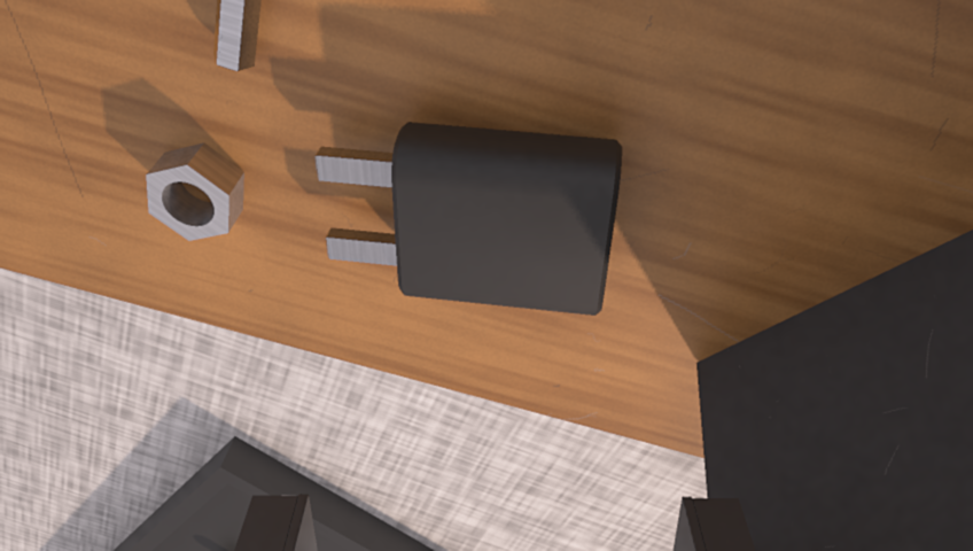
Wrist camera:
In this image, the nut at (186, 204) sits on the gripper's left.
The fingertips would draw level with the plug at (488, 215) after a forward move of 5.4 cm.
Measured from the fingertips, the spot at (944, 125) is 12.0 cm away.
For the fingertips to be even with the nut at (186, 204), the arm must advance 7.9 cm.
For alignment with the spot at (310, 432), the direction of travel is left.
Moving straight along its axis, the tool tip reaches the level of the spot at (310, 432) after 9.3 cm.
